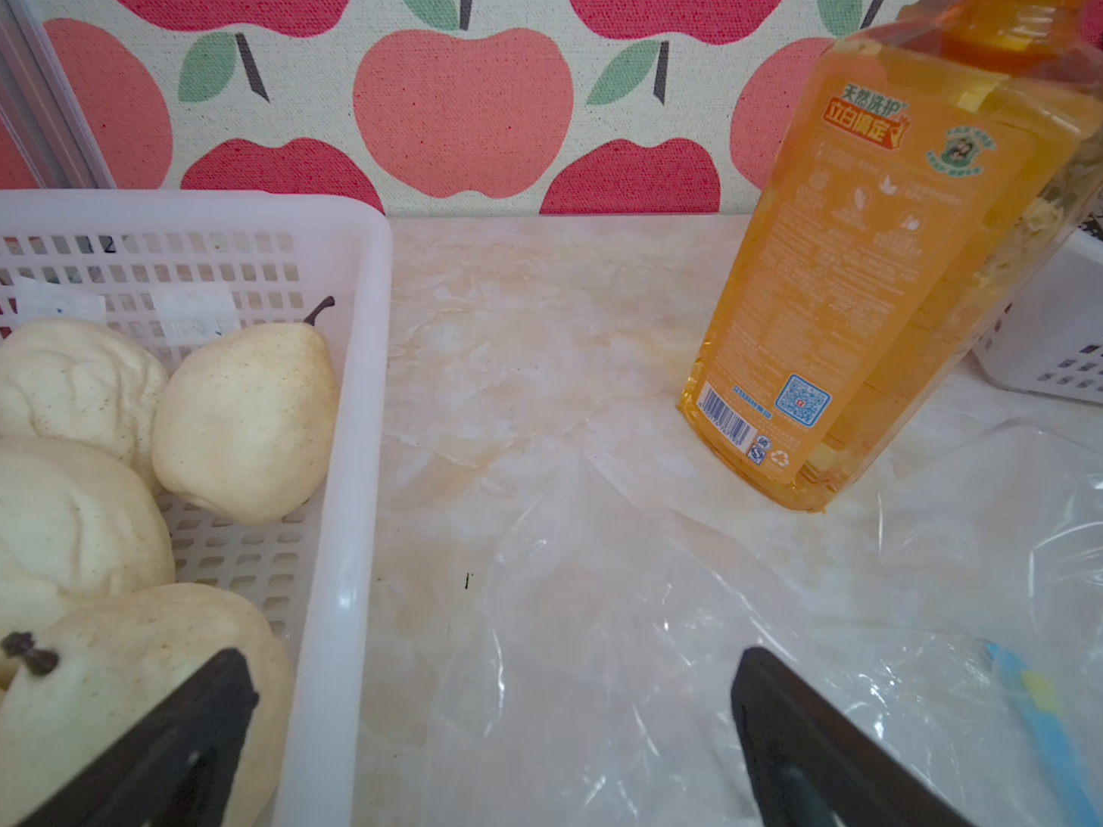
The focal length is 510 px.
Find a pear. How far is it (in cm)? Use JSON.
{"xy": [250, 397], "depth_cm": 19.8}
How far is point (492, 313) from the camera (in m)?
0.364
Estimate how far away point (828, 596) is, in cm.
23.4
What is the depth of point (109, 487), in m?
0.173
